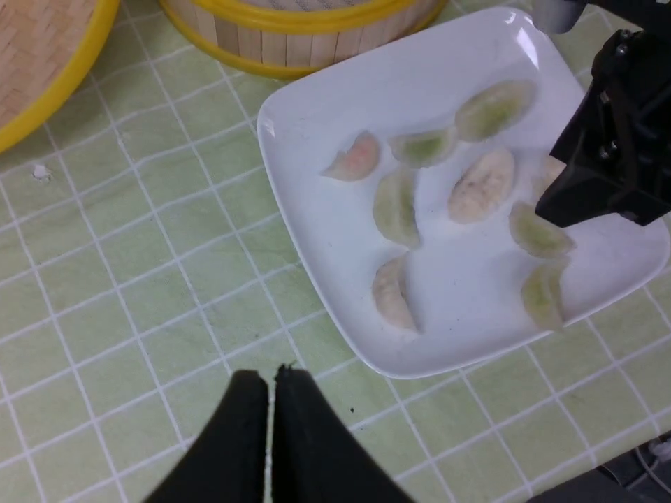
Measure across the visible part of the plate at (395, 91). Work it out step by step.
Actual span ≈ 23.7 cm
Edge pixels: (390, 44), (508, 349)
Apparent span = √((508 - 390)² + (349 - 44)²) = 327 px
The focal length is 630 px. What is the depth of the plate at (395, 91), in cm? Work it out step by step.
Depth = focal length · actual span / apparent span = 630 · 23.7 / 327 = 45.7 cm
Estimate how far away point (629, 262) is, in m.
0.432
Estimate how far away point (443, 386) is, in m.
0.426
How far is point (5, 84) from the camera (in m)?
0.457
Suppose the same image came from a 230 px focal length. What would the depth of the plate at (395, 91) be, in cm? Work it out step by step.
Depth = focal length · actual span / apparent span = 230 · 23.7 / 327 = 16.7 cm
